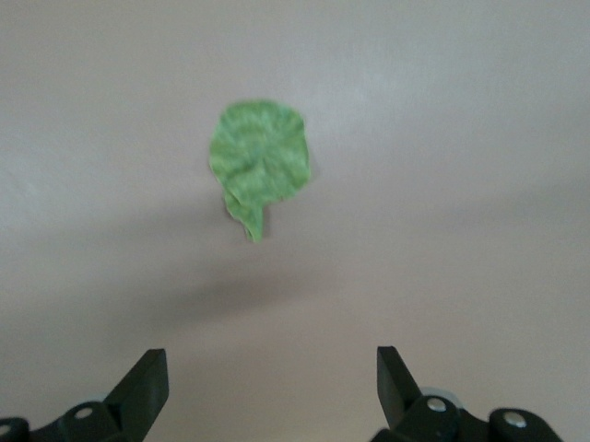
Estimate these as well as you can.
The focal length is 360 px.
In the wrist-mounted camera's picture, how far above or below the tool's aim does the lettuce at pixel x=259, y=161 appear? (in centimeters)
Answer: up by 10 centimetres
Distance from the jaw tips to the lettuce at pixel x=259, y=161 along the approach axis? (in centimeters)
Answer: 23 centimetres
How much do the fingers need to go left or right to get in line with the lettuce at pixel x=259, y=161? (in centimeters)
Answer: left by 3 centimetres
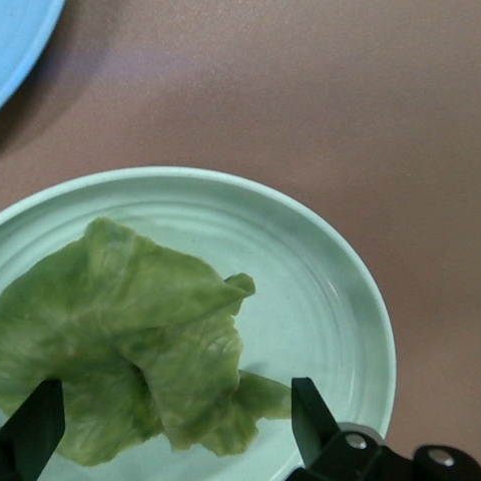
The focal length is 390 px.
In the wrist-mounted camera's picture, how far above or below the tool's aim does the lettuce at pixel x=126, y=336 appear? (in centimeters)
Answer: up by 3 centimetres
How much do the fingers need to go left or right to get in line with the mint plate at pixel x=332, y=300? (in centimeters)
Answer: right by 7 centimetres
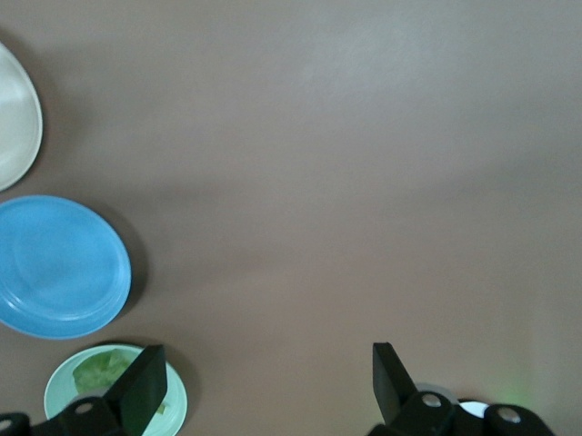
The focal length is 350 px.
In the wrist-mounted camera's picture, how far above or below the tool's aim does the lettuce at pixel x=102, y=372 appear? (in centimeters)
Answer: down by 19 centimetres
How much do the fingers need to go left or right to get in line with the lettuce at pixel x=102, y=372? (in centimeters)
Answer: left by 26 centimetres
